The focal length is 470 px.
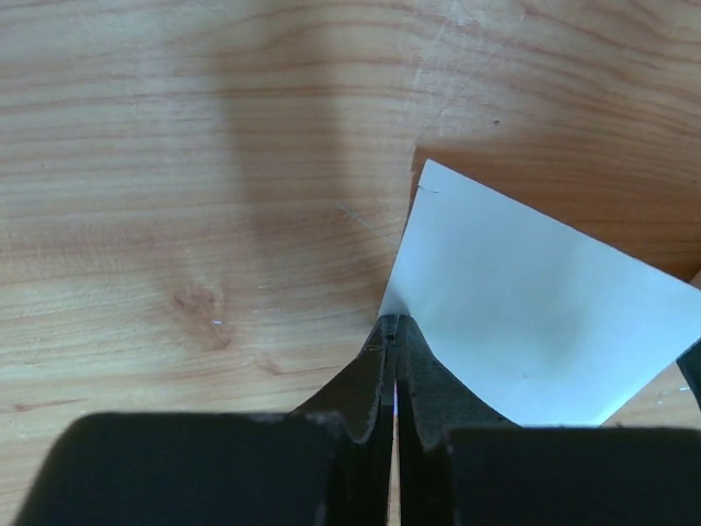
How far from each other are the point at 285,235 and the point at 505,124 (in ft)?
0.201

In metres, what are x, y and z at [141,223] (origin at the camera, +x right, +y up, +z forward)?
(-0.049, 0.010, 0.119)

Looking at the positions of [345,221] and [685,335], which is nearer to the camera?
[345,221]

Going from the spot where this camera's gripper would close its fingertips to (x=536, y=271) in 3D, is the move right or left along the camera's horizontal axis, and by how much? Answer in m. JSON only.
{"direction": "right", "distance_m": 0.044}

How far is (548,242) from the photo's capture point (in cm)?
13.6

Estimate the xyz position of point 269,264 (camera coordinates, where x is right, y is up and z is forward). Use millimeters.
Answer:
(-21, 0, 131)

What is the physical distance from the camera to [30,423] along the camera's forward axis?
0.532ft

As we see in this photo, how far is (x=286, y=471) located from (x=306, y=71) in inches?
3.41

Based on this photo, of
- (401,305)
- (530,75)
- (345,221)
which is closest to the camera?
(530,75)

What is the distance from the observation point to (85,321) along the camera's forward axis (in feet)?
0.449

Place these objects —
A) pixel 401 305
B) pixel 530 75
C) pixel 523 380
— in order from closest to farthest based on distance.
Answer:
pixel 530 75
pixel 401 305
pixel 523 380

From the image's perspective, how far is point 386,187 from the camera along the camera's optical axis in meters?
0.119

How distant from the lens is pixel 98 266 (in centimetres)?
12.6

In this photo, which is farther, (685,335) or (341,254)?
(685,335)

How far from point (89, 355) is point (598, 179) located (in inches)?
6.04

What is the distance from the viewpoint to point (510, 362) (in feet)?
0.558

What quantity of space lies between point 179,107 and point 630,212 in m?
0.122

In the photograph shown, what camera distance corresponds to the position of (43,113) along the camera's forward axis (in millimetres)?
101

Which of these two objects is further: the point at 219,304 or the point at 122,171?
the point at 219,304

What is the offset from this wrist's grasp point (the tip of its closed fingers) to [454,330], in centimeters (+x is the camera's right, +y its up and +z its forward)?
(2.0, -0.4, 0.7)

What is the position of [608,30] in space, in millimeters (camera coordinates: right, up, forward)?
(57, 51, 98)

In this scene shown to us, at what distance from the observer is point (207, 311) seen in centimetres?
13.9

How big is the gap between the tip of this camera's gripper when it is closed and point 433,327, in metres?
0.014

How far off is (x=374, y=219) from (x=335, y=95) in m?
0.034

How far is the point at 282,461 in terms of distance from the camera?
0.032 meters

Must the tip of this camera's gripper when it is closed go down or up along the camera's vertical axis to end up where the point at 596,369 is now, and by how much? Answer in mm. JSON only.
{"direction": "down", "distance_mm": 24}

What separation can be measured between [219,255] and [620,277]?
12.5 cm
